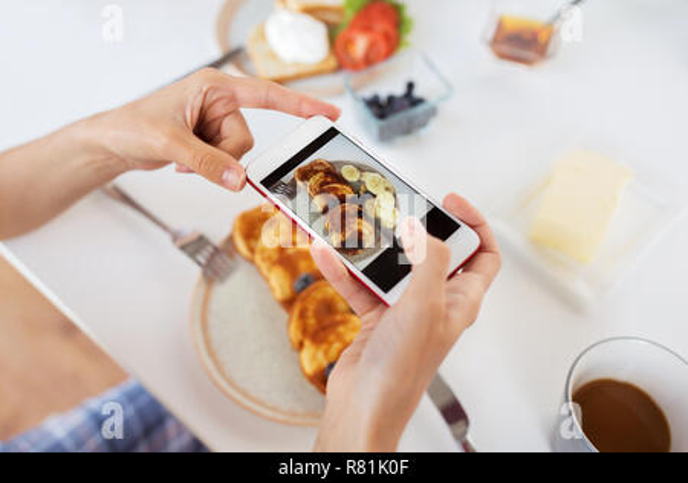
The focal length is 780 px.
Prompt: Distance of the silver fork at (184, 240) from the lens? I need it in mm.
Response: Close to 667 millimetres.

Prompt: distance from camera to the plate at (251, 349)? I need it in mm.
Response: That's 632 millimetres.

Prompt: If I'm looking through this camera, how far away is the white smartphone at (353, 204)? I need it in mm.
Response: It's roughly 542 millimetres from the lens.

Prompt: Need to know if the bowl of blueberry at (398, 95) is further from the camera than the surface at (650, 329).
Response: Yes.

